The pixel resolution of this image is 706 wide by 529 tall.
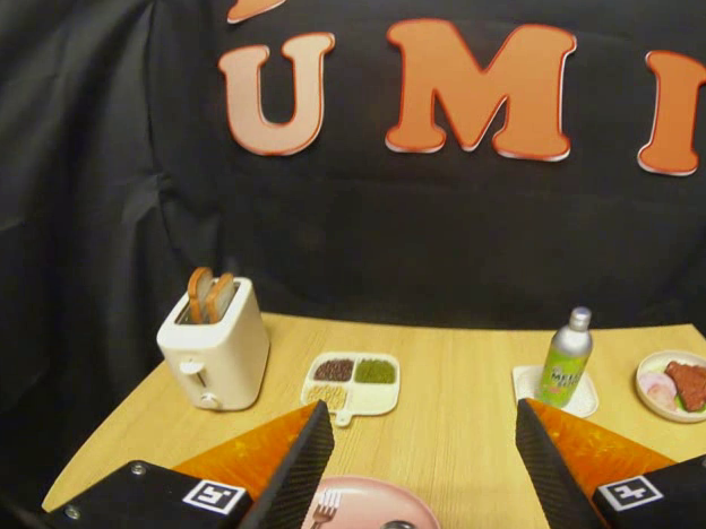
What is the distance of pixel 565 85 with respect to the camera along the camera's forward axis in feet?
1.715

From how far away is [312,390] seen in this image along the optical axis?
579 millimetres

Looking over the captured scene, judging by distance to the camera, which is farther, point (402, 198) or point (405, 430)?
point (402, 198)

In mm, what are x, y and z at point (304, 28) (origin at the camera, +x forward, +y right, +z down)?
(616, -129, -550)

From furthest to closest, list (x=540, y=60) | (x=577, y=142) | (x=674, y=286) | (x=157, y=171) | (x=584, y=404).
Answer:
1. (x=157, y=171)
2. (x=674, y=286)
3. (x=577, y=142)
4. (x=540, y=60)
5. (x=584, y=404)

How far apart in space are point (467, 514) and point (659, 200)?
74.9 centimetres

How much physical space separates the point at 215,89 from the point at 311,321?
667 mm

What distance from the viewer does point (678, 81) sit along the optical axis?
1.378ft

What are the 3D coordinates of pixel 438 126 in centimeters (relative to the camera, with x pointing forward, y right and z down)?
(64.9, 15.4, -30.4)

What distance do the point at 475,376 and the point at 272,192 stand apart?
638mm

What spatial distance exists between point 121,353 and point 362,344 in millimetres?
739

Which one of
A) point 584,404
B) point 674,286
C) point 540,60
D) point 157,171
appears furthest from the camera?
point 157,171

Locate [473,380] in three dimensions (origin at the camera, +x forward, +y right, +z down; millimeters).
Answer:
(587, 200, 232)

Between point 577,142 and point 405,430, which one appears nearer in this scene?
point 405,430

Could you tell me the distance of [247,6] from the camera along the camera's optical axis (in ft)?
2.020

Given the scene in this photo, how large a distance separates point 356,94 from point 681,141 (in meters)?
0.678

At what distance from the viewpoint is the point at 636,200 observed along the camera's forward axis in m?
0.584

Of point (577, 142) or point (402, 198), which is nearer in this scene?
point (577, 142)

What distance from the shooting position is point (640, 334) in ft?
1.972

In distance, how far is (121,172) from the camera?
82.0 centimetres

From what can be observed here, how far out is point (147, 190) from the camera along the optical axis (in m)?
0.882

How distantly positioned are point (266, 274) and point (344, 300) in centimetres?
23.4

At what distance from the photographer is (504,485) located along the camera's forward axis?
1.208 feet
